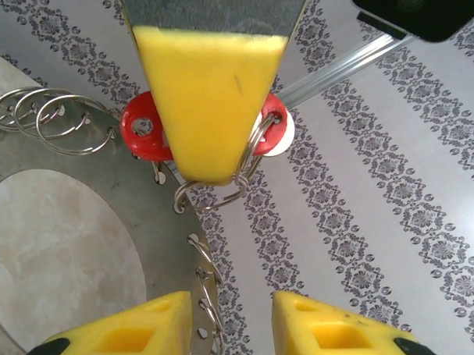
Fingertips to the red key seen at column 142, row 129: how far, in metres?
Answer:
0.061
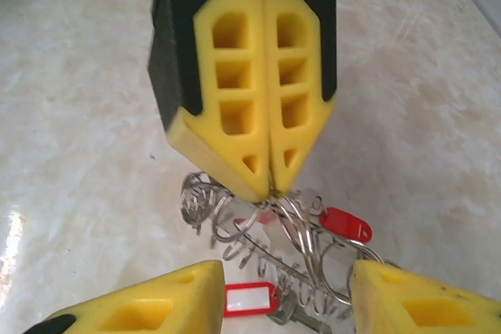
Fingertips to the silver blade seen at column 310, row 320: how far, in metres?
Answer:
0.189
